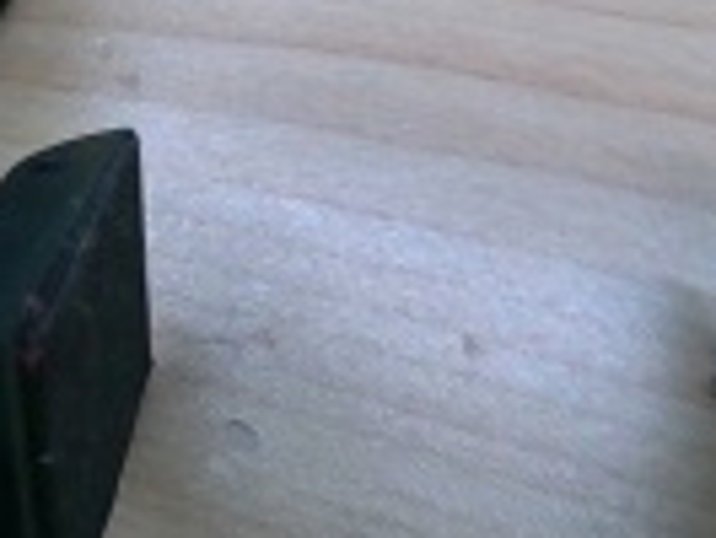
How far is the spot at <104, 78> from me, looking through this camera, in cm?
12 centimeters
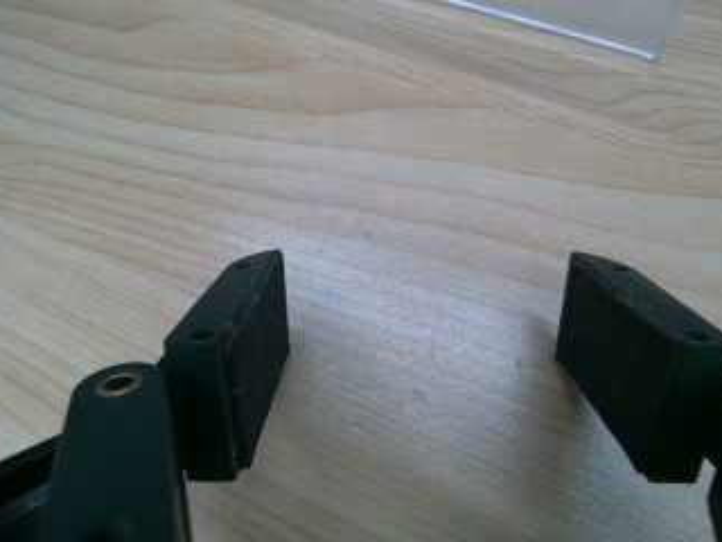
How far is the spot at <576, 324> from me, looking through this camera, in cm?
9 centimeters
